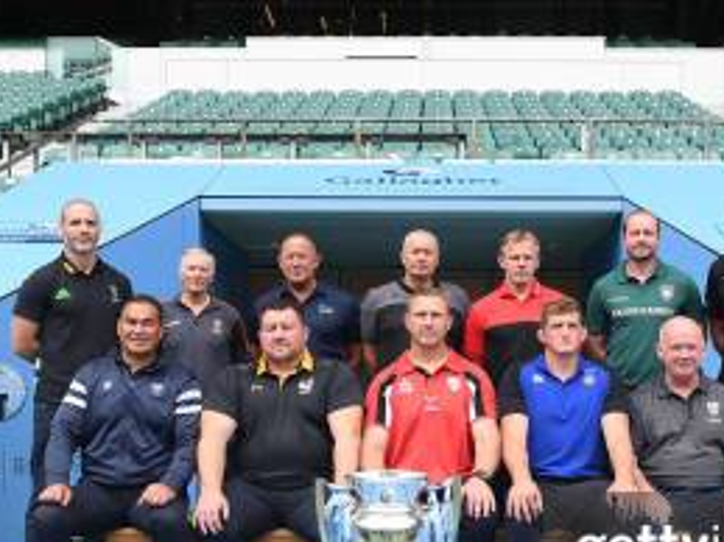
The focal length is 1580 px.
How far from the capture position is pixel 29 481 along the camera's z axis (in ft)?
27.2

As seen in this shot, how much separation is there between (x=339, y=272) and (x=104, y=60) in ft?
60.7

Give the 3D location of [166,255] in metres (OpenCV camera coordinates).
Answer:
(-1.13, -0.09, 9.21)

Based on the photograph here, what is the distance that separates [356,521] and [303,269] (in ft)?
6.59

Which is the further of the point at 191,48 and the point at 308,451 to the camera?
the point at 191,48

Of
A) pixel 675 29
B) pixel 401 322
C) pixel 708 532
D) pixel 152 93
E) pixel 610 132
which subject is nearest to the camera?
pixel 708 532

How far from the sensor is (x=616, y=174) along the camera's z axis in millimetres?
9676

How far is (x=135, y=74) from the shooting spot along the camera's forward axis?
28.0 metres

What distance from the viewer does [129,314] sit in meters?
6.39

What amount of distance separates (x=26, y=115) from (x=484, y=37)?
1124 cm

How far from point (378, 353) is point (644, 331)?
1.23m

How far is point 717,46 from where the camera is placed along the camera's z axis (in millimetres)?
33622

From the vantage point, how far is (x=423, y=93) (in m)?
25.8

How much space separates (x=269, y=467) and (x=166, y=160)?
176 inches

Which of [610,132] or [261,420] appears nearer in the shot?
[261,420]

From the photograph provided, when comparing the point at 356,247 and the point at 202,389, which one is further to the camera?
the point at 356,247

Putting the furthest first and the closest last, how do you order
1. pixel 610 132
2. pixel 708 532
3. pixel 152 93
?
pixel 152 93 > pixel 610 132 > pixel 708 532

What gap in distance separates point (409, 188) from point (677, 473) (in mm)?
3614

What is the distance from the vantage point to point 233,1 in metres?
34.6

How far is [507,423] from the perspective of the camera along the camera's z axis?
6.12 m

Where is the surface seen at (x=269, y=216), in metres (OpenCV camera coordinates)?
(-0.56, -0.33, 9.73)

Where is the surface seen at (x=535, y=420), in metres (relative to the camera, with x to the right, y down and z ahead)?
(0.68, 0.59, 6.22)

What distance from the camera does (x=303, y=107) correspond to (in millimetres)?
22586
